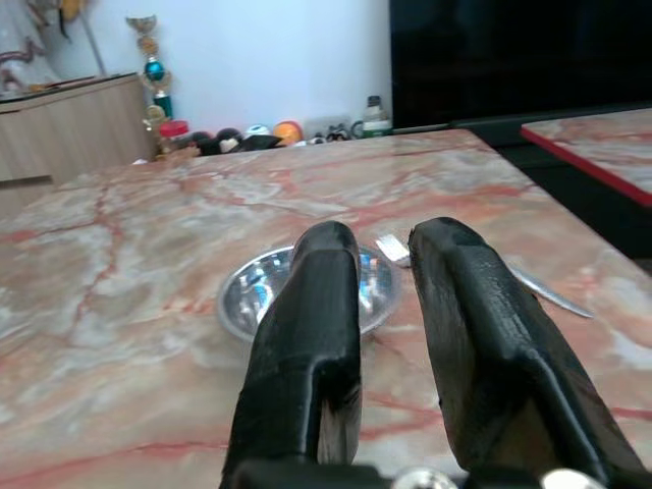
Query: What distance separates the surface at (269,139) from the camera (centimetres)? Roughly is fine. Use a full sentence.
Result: The surface at (269,139) is at a depth of 124 cm.
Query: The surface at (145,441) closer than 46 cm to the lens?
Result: yes
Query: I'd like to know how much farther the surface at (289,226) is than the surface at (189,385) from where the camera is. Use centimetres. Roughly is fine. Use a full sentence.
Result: Measured from the camera, the surface at (289,226) sits behind the surface at (189,385) by 23 cm.
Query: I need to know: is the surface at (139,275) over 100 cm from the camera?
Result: no
